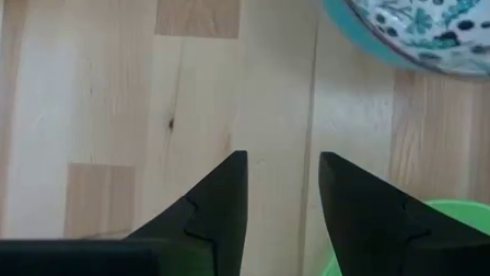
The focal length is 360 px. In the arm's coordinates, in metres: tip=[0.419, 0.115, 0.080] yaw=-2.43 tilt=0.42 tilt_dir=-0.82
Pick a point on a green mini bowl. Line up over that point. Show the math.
Green mini bowl: at (489, 220)
Going straight down, the gripper lands at: (270, 150)
Error right in the image: about 0.096 m
Error up in the image: about -0.028 m
Image right, in the arm's axes = (cos(yaw), sin(yaw)) = (cos(-2.43), sin(-2.43)) = (-0.757, -0.653)
Image up, in the arm's axes = (-sin(yaw), cos(yaw)) = (0.653, -0.757)
Move = error right * image right + error up * image up = 0.096 * (-0.757, -0.653) + (-0.028) * (0.653, -0.757) = (-0.091, -0.041) m
Goal = tip + move = (0.419, 0.115) + (-0.091, -0.041) = (0.328, 0.074) m
Length of the move = sqrt((-0.091)^2 + (-0.041)^2) = 0.100 m
Lined up to begin with (within 0.02 m)? 0.100 >= 0.02, so no
